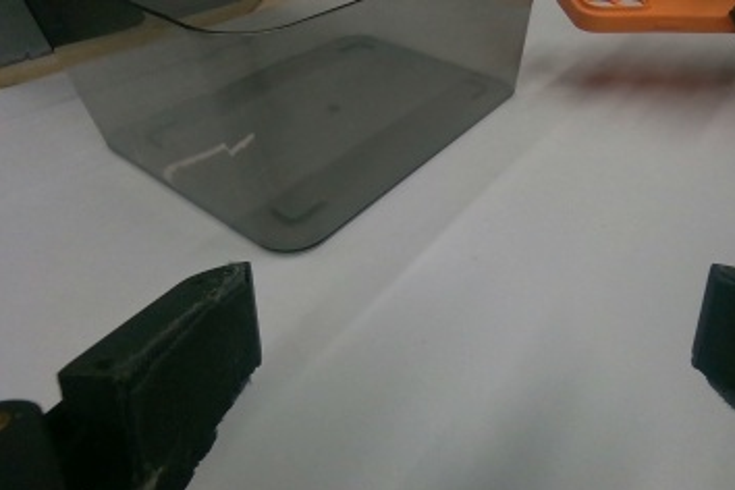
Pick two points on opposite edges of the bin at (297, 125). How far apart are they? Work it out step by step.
Actual size ≈ 24.0 cm
Opposite edges: (129, 161), (511, 93)
Size in the image = √((511 - 129)² + (161 - 93)²) = 388 px
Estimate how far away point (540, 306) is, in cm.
19.8
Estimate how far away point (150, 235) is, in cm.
21.3
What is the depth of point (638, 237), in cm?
23.1
